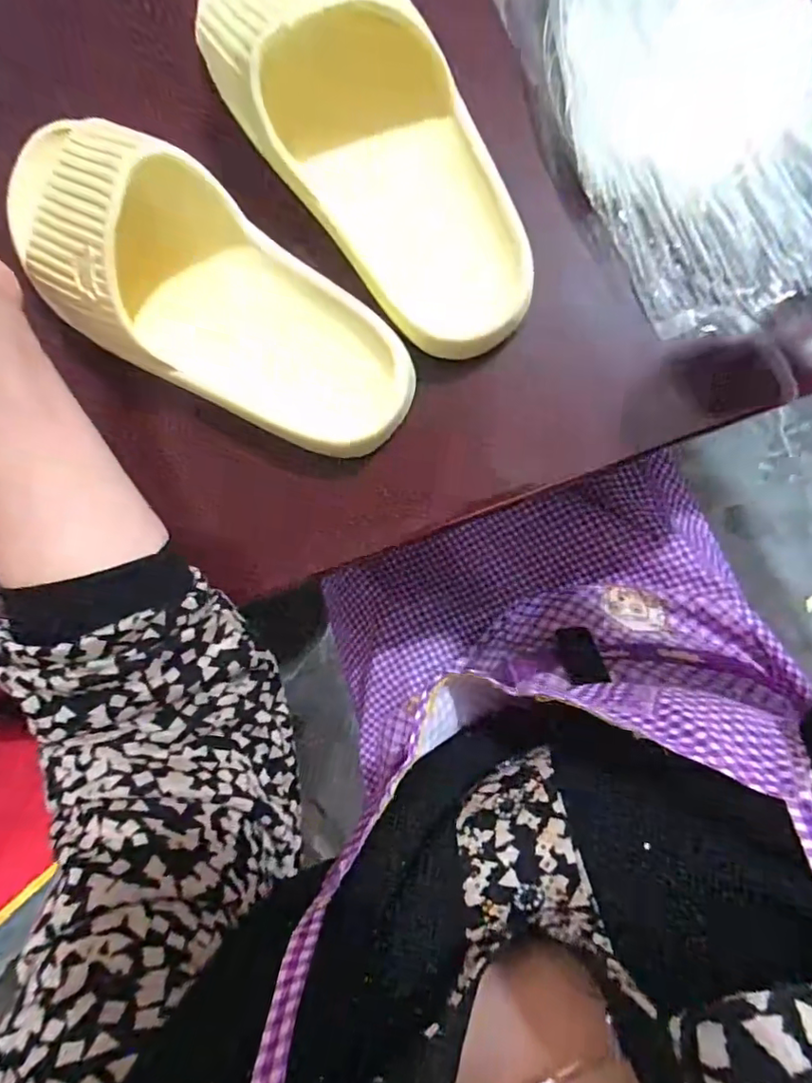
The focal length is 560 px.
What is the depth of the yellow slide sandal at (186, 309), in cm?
28.5
